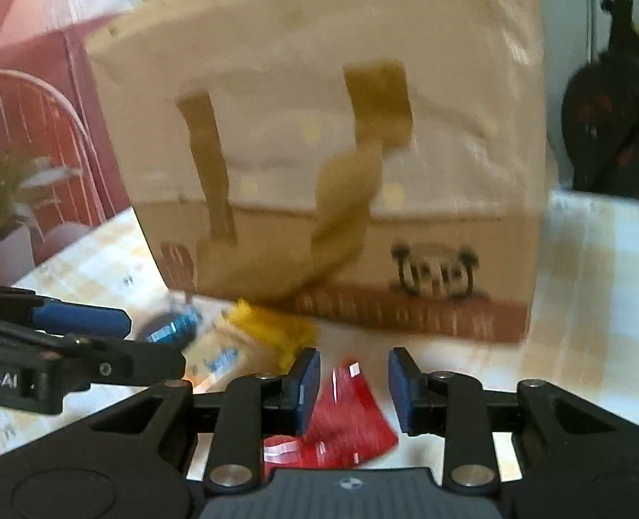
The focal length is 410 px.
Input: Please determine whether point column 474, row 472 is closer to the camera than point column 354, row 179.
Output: yes
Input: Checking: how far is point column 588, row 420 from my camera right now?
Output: 0.065 metres
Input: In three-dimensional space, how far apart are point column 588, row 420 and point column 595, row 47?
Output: 1.651 metres
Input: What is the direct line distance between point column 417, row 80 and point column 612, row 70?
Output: 1.185 metres
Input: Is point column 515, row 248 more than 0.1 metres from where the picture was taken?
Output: yes
